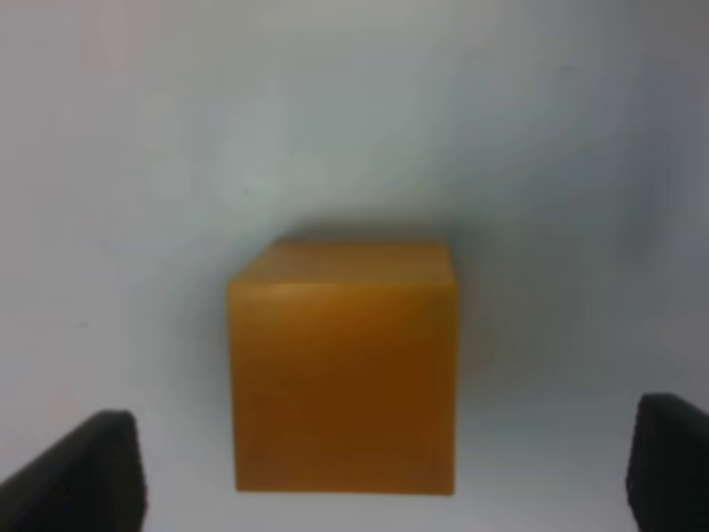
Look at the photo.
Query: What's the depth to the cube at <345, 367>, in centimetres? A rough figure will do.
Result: around 12 centimetres
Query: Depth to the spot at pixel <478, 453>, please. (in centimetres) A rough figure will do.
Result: around 15 centimetres
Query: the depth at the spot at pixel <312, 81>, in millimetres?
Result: around 143 millimetres
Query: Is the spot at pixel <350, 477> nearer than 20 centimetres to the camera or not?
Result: yep
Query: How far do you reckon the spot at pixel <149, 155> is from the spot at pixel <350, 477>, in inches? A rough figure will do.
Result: around 3 inches
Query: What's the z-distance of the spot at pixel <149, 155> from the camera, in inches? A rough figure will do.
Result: around 6 inches
